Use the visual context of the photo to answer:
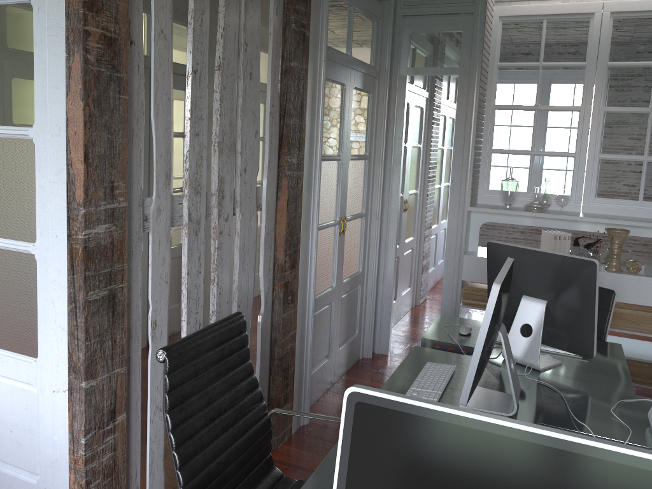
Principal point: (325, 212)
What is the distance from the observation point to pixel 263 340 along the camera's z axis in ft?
9.20

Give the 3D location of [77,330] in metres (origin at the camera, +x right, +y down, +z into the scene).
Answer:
(-0.74, 0.35, 1.67)

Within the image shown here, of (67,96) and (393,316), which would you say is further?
(393,316)

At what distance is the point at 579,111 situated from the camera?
4.00 meters

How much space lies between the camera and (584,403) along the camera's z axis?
2025 millimetres

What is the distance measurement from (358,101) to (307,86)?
932mm

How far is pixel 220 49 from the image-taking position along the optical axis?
7.34 ft

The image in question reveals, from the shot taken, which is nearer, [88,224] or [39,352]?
[88,224]

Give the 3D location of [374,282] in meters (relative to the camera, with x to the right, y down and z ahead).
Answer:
(0.36, 0.52, 4.23)

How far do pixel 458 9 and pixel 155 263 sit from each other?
9.58 feet

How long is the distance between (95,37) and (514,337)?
1.94 meters

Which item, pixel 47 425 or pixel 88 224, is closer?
pixel 88 224

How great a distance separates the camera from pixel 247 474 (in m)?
1.86

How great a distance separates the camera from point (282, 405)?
117 inches

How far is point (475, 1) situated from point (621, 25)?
3.32 feet

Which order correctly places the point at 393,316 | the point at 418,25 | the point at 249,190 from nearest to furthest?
1. the point at 249,190
2. the point at 418,25
3. the point at 393,316

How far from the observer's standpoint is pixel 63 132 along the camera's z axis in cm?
197

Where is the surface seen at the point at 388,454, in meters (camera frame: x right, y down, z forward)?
(0.10, 0.39, 0.91)

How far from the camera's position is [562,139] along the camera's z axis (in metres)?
4.08

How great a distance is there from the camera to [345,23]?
11.2 feet

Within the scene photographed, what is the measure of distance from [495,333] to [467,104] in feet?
8.01

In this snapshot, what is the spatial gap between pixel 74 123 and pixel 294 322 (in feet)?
5.69

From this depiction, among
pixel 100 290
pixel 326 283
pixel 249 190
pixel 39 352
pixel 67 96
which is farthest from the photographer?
pixel 326 283
